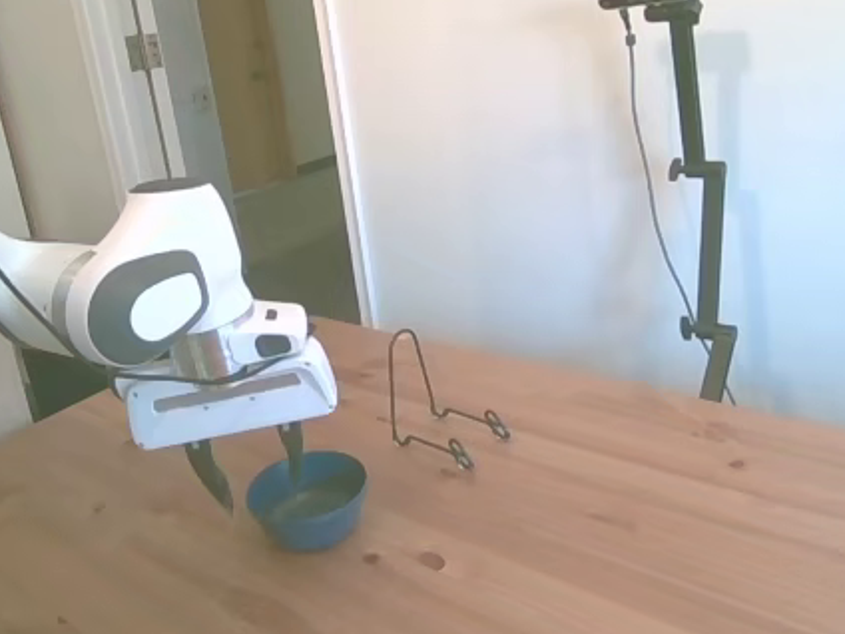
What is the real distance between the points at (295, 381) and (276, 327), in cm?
6.2
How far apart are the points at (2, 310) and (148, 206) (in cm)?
14.8
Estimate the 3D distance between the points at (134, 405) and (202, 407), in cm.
6.3
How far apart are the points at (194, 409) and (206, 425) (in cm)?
2.0
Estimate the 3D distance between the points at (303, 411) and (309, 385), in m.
0.03
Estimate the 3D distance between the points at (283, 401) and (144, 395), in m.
0.13
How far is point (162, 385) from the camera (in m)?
0.74
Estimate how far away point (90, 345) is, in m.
0.60
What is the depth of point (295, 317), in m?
0.74
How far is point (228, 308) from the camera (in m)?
0.70
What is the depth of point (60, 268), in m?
0.63
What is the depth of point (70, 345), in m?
0.62
